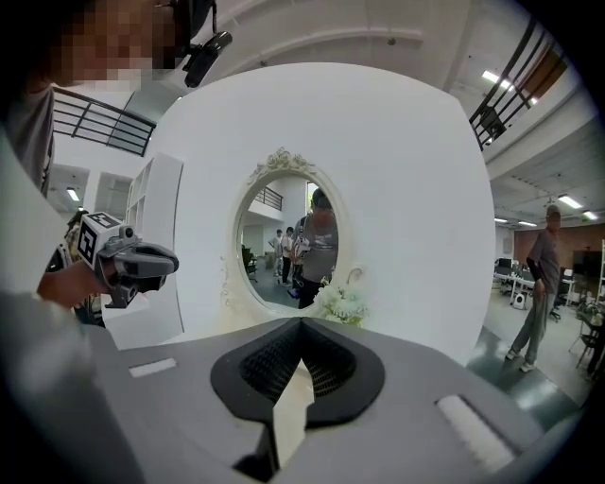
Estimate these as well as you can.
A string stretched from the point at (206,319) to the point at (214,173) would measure 0.92m.
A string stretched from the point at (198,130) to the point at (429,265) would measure 1.68m.
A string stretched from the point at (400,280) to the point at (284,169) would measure 0.66m.
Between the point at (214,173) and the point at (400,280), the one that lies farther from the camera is the point at (214,173).
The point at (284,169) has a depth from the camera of 0.57m.
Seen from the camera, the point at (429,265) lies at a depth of 0.45m.
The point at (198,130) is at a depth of 0.80m.
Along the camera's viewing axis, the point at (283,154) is 0.57m out.
